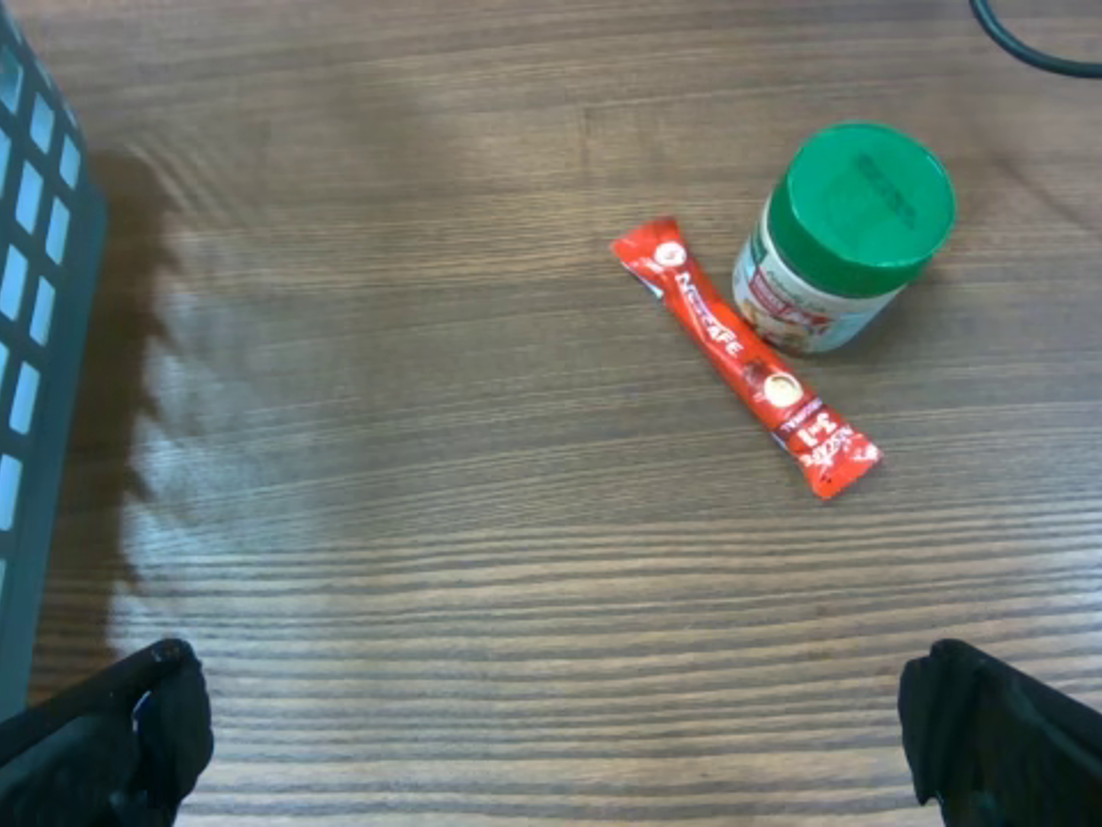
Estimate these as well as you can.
- How wide is the green cap, for grasping purposes in m? Reply in plain English.
- The breadth of the green cap is about 0.061 m.
- How far away does the green cap sit from the point where this was shot in m? Reply in plain English.
- In this image, the depth of the green cap is roughly 0.282 m.
